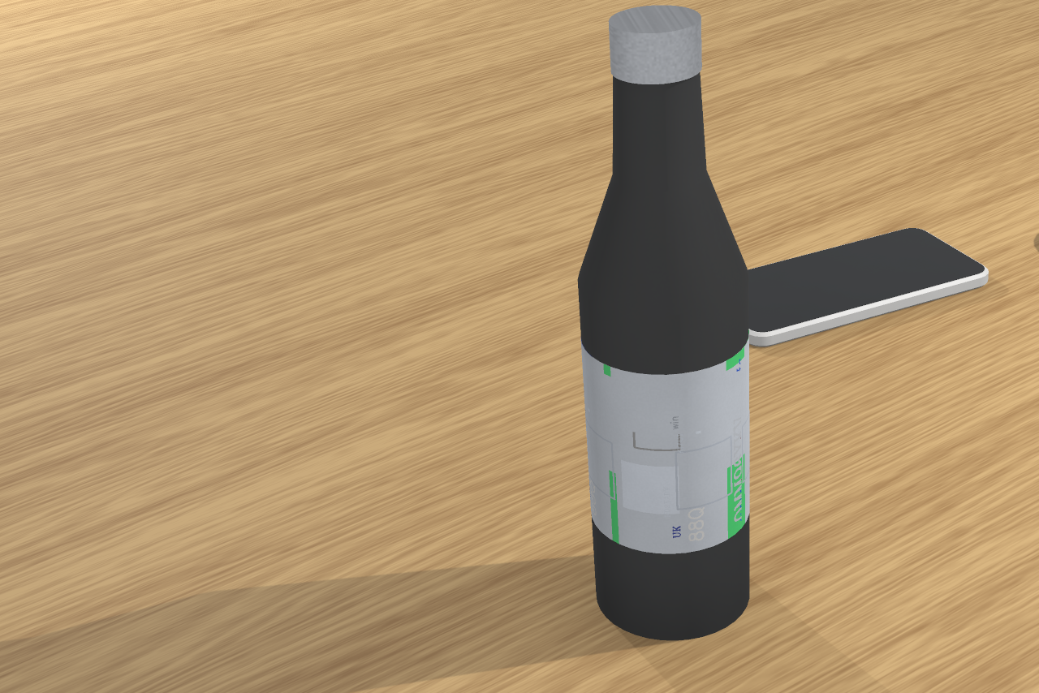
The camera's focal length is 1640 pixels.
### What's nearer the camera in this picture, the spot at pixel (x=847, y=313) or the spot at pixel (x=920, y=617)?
The spot at pixel (x=920, y=617)

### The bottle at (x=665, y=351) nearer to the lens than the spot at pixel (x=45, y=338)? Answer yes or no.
Yes

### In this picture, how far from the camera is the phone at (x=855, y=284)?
~84.5cm

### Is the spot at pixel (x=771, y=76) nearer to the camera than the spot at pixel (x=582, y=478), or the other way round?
The spot at pixel (x=582, y=478)

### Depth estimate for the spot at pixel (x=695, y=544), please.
~59.5cm

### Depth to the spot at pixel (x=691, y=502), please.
~58.6cm

